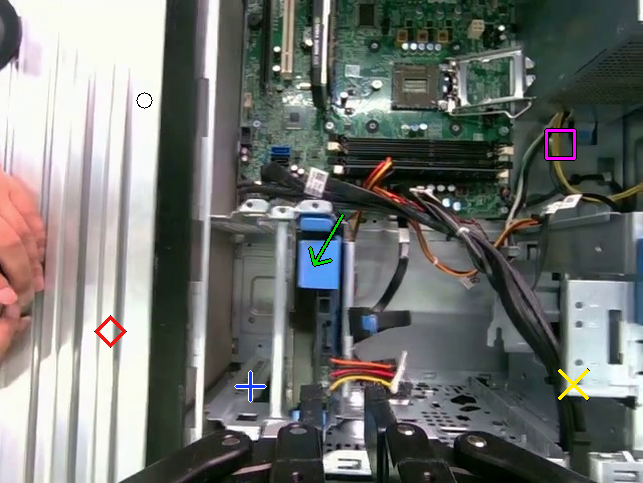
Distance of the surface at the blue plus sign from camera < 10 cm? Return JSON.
{"estimate": false}
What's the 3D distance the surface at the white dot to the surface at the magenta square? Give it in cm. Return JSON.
{"estimate_cm": 39.7}
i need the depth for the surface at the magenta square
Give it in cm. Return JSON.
{"estimate_cm": 36.6}
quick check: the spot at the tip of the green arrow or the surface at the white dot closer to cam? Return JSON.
{"estimate": "spot at the tip of the green arrow"}
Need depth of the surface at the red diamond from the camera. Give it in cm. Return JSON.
{"estimate_cm": 37.8}
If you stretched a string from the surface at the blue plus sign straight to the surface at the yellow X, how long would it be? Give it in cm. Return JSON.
{"estimate_cm": 19.6}
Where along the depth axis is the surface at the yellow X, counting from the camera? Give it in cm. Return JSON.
{"estimate_cm": 20.8}
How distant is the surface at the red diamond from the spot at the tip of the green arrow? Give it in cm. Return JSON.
{"estimate_cm": 26.5}
